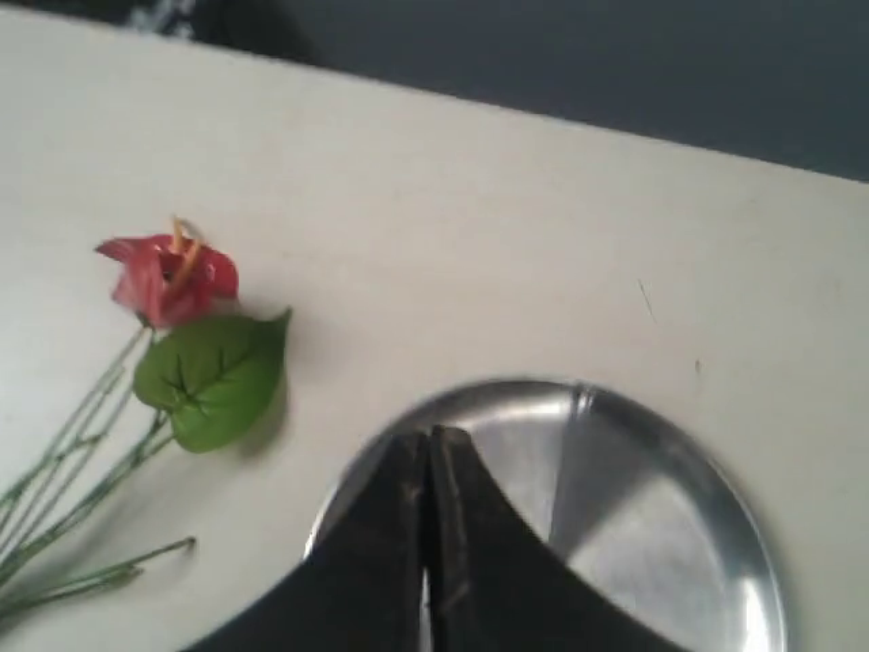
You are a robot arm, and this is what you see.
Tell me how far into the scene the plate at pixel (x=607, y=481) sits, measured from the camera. 396 millimeters
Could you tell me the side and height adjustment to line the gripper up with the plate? 106 millimeters right / 168 millimeters down
